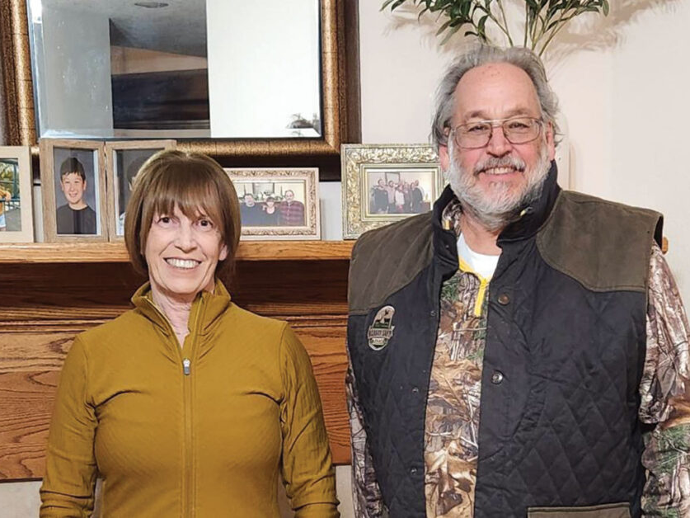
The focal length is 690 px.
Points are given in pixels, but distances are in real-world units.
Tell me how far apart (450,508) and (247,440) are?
39 centimetres

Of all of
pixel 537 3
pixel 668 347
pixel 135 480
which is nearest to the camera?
pixel 668 347

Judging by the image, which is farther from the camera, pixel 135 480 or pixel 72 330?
pixel 72 330

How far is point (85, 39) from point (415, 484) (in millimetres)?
1255

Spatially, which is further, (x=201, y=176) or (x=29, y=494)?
(x=29, y=494)

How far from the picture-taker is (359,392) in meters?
1.29

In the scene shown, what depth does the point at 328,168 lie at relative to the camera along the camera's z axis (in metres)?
1.71

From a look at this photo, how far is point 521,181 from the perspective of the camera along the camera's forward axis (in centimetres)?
114

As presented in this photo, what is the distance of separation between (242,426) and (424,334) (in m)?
0.39

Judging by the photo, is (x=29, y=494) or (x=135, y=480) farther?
(x=29, y=494)

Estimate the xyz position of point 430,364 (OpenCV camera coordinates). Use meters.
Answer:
(0.14, 0.17, 1.13)

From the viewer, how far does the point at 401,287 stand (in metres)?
1.22

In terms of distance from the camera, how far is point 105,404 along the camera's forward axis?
1.27 meters

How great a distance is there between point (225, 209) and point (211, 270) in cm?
12

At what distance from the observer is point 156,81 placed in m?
1.64

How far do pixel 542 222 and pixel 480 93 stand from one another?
0.79ft

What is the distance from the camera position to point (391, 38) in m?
1.74

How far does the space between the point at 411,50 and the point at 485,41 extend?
0.78ft

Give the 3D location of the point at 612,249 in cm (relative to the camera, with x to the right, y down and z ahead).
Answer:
(43, -2, 112)

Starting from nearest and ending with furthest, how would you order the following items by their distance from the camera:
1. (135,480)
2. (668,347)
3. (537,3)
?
(668,347) → (135,480) → (537,3)

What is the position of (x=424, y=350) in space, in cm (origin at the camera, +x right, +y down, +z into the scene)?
(13, 15, 114)

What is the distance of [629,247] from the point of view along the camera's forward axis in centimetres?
111

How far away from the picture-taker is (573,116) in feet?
6.06
